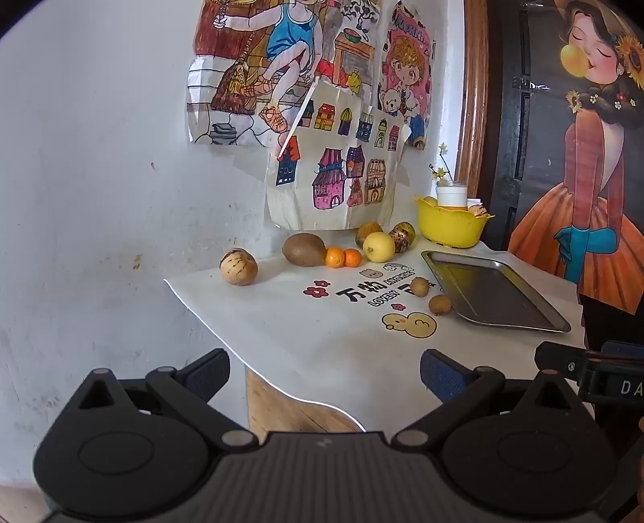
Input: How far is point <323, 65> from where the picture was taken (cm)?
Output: 41.5 centimetres
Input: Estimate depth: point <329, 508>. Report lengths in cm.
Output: 4.1 centimetres
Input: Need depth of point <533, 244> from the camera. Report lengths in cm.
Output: 84.7 centimetres
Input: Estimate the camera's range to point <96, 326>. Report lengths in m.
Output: 0.303 metres
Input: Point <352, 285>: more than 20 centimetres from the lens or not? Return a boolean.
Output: True
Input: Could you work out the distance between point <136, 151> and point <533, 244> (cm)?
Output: 110.5 centimetres
